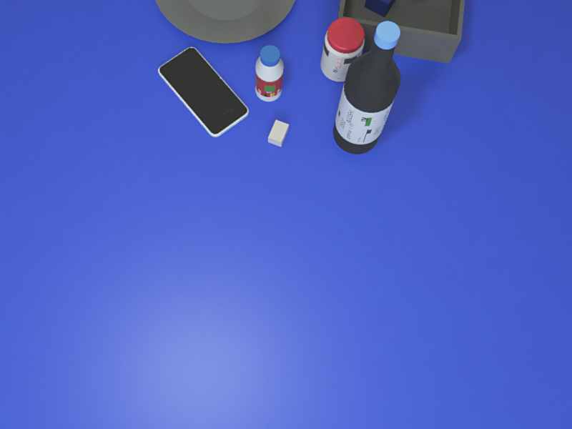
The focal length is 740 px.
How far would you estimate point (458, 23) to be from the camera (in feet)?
3.933

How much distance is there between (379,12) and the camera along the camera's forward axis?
4.184 feet

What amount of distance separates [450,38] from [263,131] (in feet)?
1.097

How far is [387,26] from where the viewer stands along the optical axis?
3.046ft

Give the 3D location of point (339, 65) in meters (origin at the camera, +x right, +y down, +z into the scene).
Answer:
(0.086, -0.238, 1.184)

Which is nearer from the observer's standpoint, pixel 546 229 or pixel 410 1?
pixel 546 229

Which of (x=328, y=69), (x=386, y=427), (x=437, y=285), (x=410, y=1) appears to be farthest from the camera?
(x=410, y=1)

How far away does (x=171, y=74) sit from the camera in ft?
4.007

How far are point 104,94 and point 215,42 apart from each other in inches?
7.91

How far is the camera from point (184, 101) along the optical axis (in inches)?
47.51

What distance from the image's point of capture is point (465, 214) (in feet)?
3.857

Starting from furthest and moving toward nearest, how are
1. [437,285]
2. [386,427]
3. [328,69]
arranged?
[328,69] > [437,285] > [386,427]

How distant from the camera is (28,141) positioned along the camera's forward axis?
118.1 cm

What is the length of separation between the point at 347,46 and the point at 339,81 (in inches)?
4.10

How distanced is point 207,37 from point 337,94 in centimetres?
23.6

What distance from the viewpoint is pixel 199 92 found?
1.213 meters

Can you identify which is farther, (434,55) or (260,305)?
(434,55)

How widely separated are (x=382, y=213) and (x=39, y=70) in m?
0.608

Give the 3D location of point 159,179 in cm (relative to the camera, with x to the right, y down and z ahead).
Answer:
(-20.0, -5.5, 117.1)

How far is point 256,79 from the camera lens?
1.179 metres

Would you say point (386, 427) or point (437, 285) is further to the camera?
point (437, 285)

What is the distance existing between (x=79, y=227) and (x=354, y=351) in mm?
459

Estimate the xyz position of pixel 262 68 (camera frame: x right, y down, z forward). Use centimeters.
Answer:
(-3.7, -22.3, 113.9)
